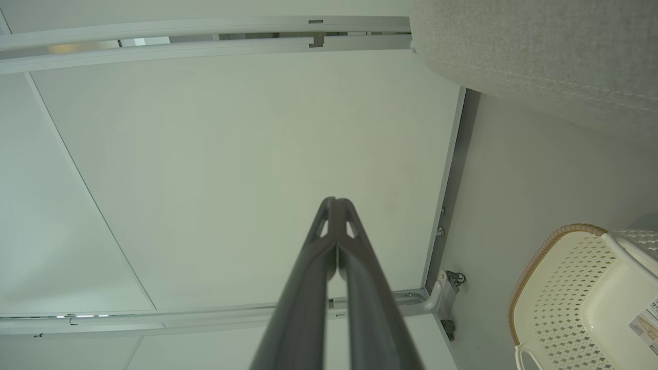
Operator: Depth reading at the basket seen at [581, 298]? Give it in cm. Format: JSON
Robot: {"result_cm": 43.0}
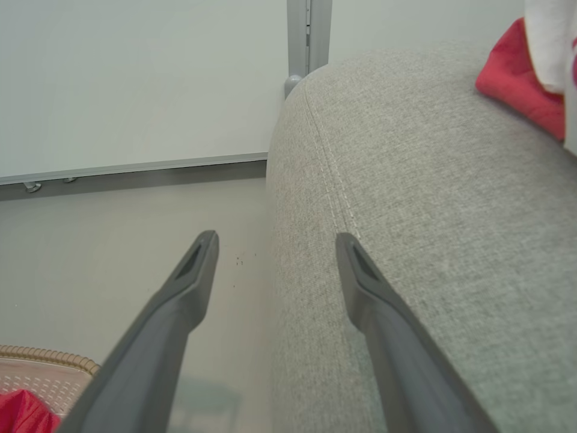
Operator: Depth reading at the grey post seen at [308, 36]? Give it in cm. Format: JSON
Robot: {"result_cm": 52.8}
